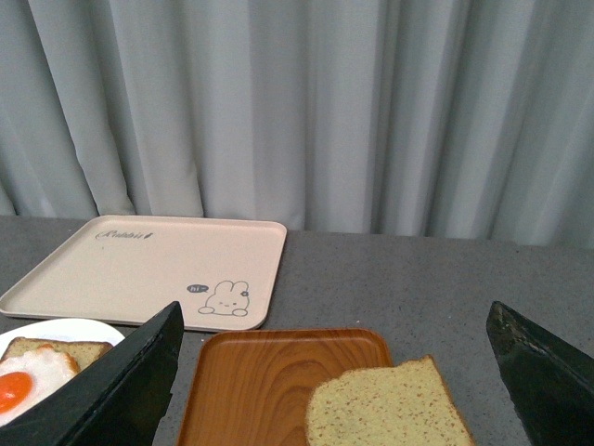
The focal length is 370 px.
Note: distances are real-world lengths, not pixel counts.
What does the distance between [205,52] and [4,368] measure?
473 millimetres

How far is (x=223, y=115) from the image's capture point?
1.958ft

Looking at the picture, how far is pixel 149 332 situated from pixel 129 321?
18.08 inches

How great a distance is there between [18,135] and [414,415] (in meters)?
0.74

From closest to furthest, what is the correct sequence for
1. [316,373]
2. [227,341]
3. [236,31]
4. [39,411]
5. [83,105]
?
[39,411]
[316,373]
[227,341]
[236,31]
[83,105]

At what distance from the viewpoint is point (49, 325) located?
454 mm

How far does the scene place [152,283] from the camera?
1.857 ft

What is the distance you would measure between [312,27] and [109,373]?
0.57 metres

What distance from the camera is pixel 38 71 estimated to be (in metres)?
0.58

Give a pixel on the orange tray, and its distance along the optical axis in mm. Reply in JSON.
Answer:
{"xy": [264, 381], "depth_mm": 414}

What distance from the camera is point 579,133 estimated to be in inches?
21.95

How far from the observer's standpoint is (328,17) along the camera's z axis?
0.53 metres

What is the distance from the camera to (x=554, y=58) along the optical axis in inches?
21.58

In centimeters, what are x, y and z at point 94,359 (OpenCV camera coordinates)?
(-20.7, 13.4, 37.4)

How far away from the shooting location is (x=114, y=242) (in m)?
0.66

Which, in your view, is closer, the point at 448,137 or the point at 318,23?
the point at 318,23

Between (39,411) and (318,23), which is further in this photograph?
(318,23)

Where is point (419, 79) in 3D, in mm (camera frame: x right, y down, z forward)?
(189, -228, 568)
